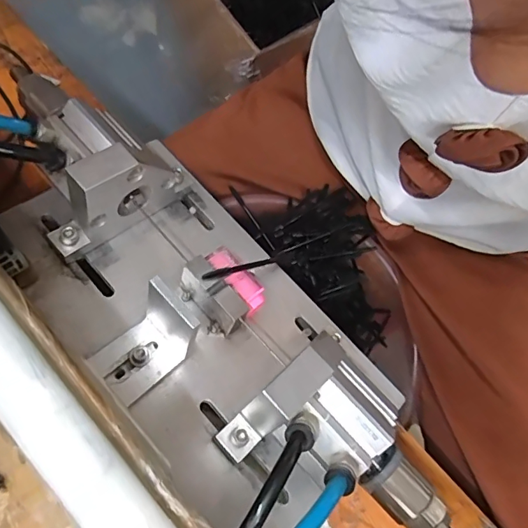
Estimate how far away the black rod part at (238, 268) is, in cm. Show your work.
Endpoints: (201, 278), (275, 259)
Real span ≈ 5.2 cm
Span in pixels = √((275 − 201)² + (278 − 259)²) = 76 px
Focal length ≈ 460 px
Depth = focal length × real span / span in pixels = 460 × 5.2 / 76 = 31.5 cm
